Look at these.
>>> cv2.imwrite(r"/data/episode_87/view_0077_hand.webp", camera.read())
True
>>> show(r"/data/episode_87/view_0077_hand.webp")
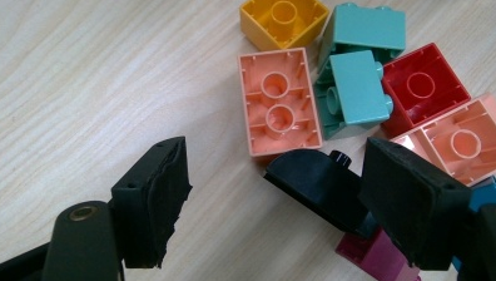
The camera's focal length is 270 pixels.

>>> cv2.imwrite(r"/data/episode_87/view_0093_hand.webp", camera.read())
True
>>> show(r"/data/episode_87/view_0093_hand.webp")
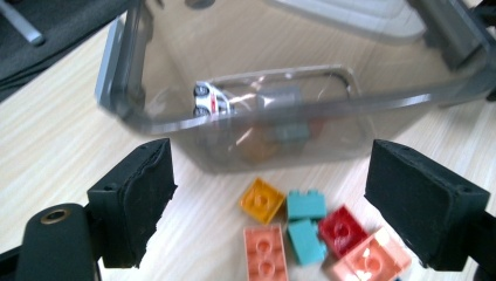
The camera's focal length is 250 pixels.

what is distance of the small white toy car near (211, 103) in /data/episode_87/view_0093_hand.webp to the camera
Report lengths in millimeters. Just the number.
254

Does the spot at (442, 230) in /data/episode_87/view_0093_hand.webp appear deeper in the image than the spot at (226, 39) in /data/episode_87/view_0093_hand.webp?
No.

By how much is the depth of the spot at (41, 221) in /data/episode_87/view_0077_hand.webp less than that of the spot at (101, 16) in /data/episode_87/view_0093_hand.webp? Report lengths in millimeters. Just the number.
1312

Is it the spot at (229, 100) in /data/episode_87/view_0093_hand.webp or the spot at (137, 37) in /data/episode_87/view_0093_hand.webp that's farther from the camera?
spot at (229, 100) in /data/episode_87/view_0093_hand.webp

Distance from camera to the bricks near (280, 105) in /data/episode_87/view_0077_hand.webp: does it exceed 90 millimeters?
Yes.

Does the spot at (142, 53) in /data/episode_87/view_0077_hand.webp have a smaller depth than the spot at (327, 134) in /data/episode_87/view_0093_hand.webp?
Yes.

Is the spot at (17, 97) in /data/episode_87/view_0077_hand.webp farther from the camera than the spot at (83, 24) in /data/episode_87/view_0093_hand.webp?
No.

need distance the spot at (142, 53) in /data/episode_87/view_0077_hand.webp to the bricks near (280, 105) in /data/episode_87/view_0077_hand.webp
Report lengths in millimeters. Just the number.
87

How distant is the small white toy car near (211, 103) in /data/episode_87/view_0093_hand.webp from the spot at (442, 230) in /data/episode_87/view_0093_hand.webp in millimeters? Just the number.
218

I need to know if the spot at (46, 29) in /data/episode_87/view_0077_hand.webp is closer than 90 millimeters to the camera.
No.

